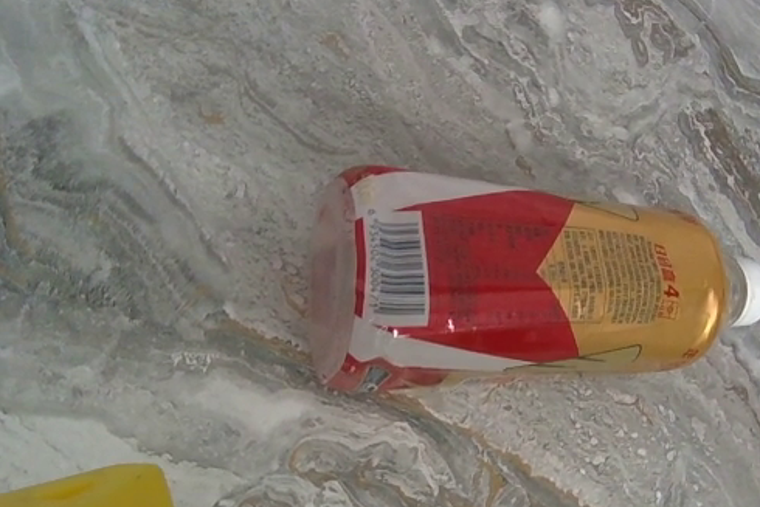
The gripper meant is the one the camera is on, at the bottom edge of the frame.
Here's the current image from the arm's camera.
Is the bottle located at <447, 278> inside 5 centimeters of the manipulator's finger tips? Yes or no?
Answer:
No
